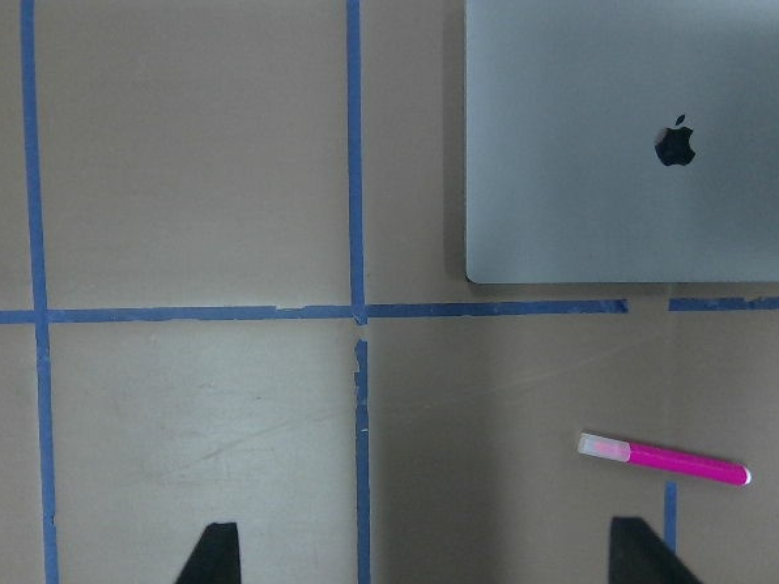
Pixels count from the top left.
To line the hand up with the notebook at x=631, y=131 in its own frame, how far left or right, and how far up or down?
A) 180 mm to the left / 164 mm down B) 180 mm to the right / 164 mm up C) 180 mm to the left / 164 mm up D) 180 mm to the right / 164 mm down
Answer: B
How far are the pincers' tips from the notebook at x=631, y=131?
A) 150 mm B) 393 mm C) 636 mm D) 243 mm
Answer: B
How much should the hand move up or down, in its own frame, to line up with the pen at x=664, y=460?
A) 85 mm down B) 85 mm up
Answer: A
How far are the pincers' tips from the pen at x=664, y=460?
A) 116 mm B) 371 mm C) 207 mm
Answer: B
